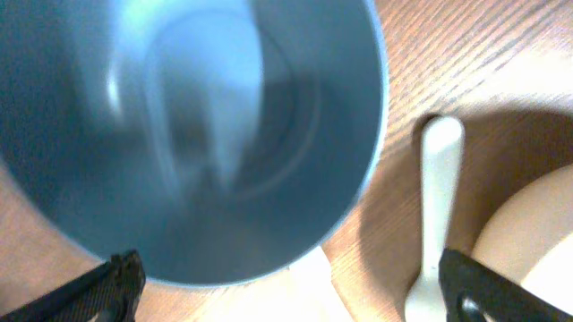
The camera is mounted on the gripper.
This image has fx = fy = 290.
Aligning the claw with the spoon in the gripper's frame takes 8.7 centimeters right and 1.8 centimeters up.
To be level with the spoon, the gripper must still advance 7.9 centimeters.
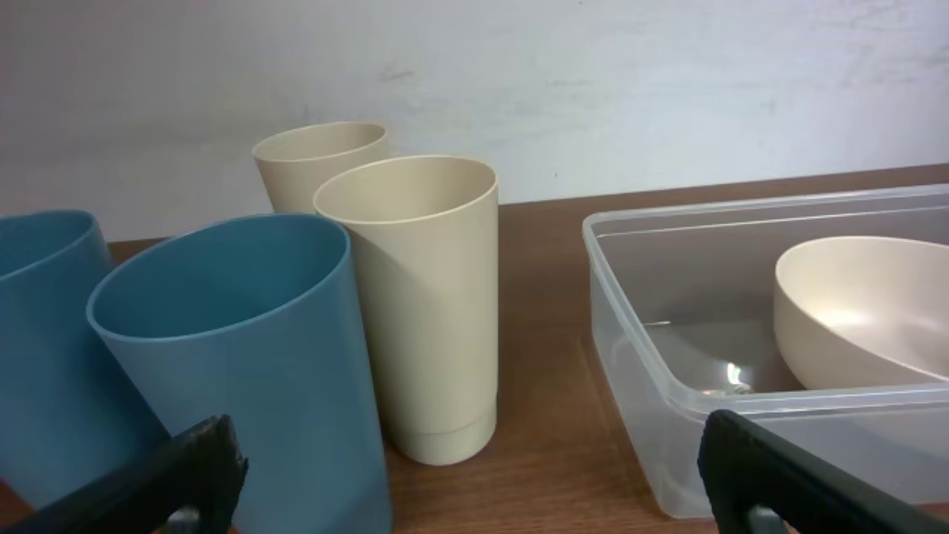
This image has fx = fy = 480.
To be level with the container located at column 684, row 258, the gripper must still advance 25.8 centimeters.
